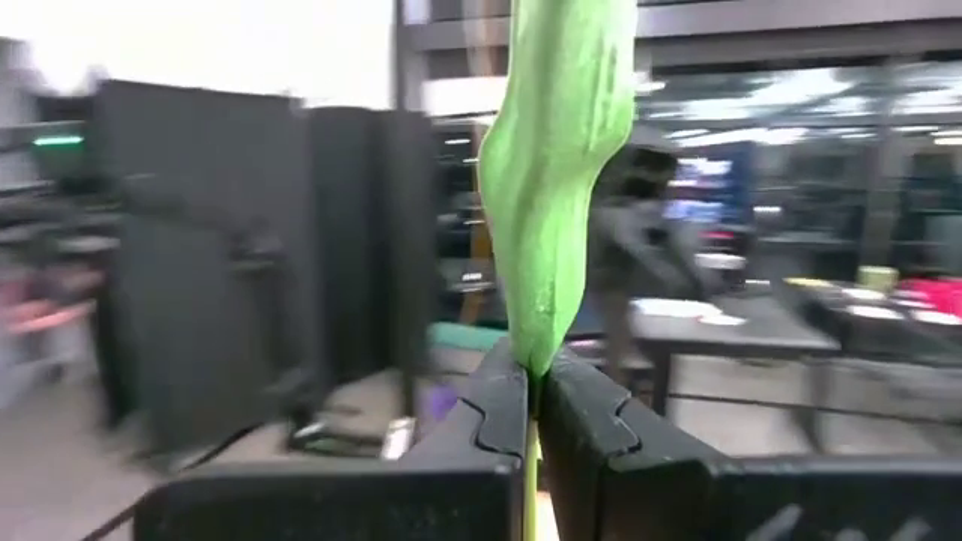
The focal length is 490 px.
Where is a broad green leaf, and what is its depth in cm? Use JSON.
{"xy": [559, 129], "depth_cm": 8.3}
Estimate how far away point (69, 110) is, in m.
2.24
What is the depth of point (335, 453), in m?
0.95
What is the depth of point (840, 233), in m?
3.45
